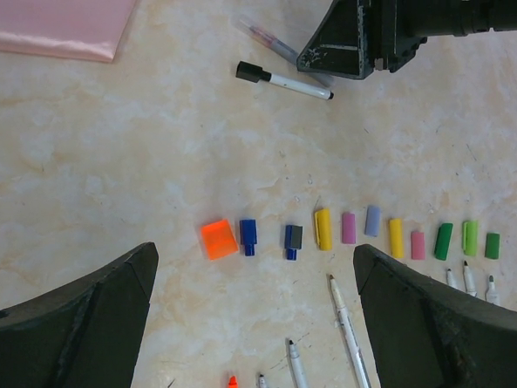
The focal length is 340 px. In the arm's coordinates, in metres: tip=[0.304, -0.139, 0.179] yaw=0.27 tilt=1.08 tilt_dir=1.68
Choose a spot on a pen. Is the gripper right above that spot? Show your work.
Pen: at (361, 374)
Spot straight below the gripper: (206, 263)
Offset right in the picture ≈ 0.154 m
Offset up in the picture ≈ -0.107 m
Picture right, in the arm's axes = (cos(yaw), sin(yaw)) = (cos(0.27), sin(0.27)) = (0.964, 0.267)
Picture up, in the arm's axes = (-sin(yaw), cos(yaw)) = (-0.267, 0.964)
Move = offset right × picture right + offset up × picture up = 0.154 × (0.964, 0.267) + (-0.107) × (-0.267, 0.964) = (0.177, -0.062) m
Goal = tip + move = (0.304, -0.139) + (0.177, -0.062) = (0.481, -0.201) m
Distance to move = √(0.177² + (-0.062)²) = 0.188 m
Lined up (within 0.02 m)? 0.188 ≥ 0.02, so no
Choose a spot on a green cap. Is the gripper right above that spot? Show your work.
Green cap: at (493, 239)
Spot straight below the gripper: (206, 263)
Offset right in the picture ≈ 0.342 m
Offset up in the picture ≈ 0.029 m
Picture right, in the arm's axes = (cos(yaw), sin(yaw)) = (cos(0.27), sin(0.27)) = (0.964, 0.267)
Picture up, in the arm's axes = (-sin(yaw), cos(yaw)) = (-0.267, 0.964)
Move = offset right × picture right + offset up × picture up = 0.342 × (0.964, 0.267) + 0.029 × (-0.267, 0.964) = (0.322, 0.119) m
Goal = tip + move = (0.304, -0.139) + (0.322, 0.119) = (0.626, -0.020) m
Distance to move = √(0.322² + 0.119²) = 0.343 m
Lined up (within 0.02 m)? 0.343 ≥ 0.02, so no
